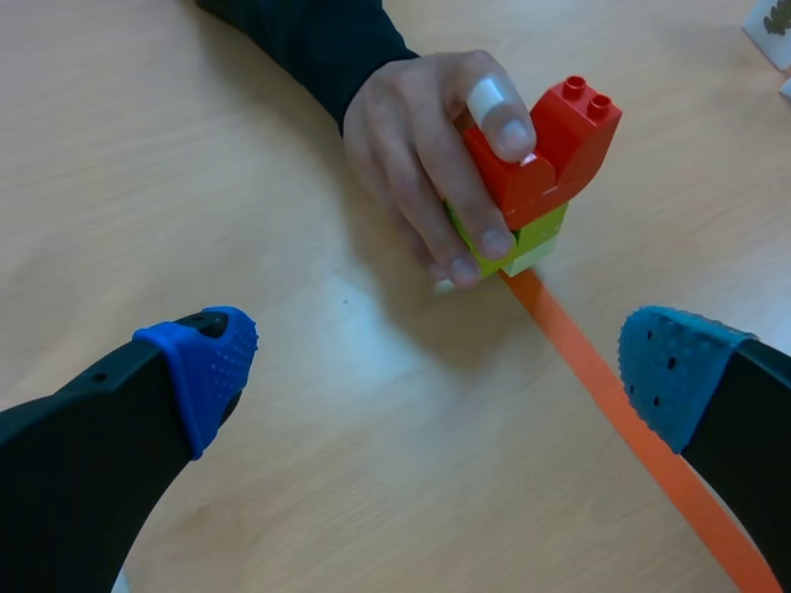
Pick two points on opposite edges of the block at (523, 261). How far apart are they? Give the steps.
Actual size ≈ 3.2 cm
Opposite edges: (506, 272), (554, 244)
Apparent size = sqrt((554 - 506)^2 + (272 - 244)^2) = 56 px
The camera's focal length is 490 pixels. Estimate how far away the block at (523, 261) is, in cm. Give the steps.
Distance = focal length * actual size / apparent size = 490 * 3.2 / 56 = 28.0 cm
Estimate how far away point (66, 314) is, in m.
0.27
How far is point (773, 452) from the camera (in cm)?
7.7
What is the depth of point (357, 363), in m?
0.26
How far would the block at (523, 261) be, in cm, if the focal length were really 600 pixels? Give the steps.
Distance = focal length * actual size / apparent size = 600 * 3.2 / 56 = 34.3 cm
